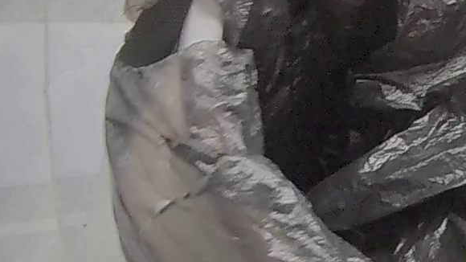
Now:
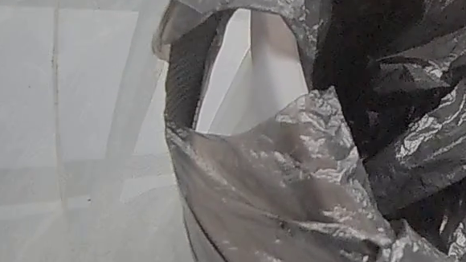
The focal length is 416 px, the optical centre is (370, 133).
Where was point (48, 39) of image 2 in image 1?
[39, 70]
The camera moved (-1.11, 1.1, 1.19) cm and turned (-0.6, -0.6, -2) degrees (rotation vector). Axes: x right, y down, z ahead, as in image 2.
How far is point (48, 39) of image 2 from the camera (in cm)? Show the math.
Same point in image 1: (39, 70)
Lens distortion: too large to triangulate
Depth by eye ≈ 29.2 cm
